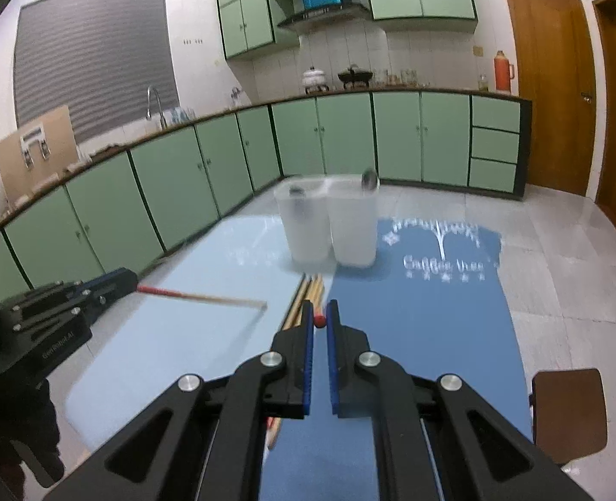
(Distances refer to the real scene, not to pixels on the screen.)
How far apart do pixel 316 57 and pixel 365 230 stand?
8.380ft

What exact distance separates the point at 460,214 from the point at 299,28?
83.55 inches

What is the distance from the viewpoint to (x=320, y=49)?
2027 mm

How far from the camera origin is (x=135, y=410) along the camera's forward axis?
0.229 meters

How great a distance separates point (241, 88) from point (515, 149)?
2.655 metres

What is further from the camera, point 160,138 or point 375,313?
point 160,138

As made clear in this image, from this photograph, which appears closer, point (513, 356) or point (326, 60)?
point (513, 356)

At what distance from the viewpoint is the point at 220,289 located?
410 mm

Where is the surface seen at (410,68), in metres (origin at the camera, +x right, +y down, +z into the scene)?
(0.879, -1.596, 1.771)

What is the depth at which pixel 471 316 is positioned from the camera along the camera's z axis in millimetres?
279

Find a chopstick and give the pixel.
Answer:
(202,297)

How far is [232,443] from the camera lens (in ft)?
0.154

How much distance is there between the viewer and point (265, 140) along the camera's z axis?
216.7cm

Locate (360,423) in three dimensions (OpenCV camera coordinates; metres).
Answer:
(0.048, 0.163, 0.206)

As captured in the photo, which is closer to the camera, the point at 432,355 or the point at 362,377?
the point at 362,377

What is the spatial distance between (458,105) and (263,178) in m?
1.689

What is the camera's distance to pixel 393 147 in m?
1.816

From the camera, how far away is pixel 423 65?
1.702 metres
